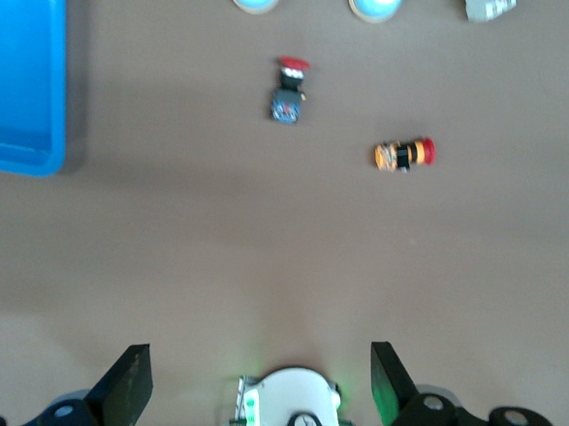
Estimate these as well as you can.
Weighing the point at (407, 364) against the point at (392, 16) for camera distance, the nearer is the point at (392, 16).
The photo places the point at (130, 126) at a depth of 496 millimeters.
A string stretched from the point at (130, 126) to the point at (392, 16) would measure 366 millimeters.
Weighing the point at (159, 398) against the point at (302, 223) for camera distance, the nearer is the point at (302, 223).
